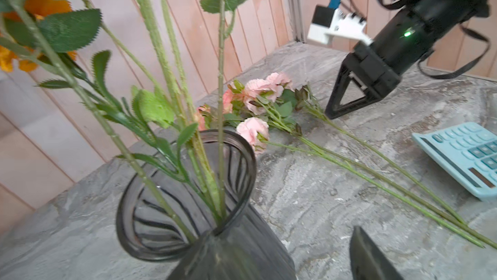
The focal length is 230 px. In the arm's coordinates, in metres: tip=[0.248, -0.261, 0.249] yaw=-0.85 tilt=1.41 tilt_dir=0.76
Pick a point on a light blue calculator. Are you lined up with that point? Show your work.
Light blue calculator: pixel (487, 165)
Where the gripper would land if lowered vertically: below the picture
Gap right in the picture ≈ 0.258 m
Gap up in the picture ≈ 0.173 m
Picture right, in the arm's axes = (cos(yaw), sin(yaw)) = (cos(-0.85), sin(-0.85)) = (0.660, -0.751)
Picture up, in the arm's axes = (-sin(yaw), cos(yaw)) = (0.751, 0.660)
Move = gap right * picture right + gap up * picture up = 0.258 * (0.660, -0.751) + 0.173 * (0.751, 0.660) = (0.300, -0.080) m
New position = tip + move = (0.248, -0.261) + (0.300, -0.080) = (0.548, -0.341) m
Distance to move = sqrt(0.300^2 + (-0.080)^2) = 0.310 m
Lined up (within 0.02 m)? 0.310 >= 0.02, so no
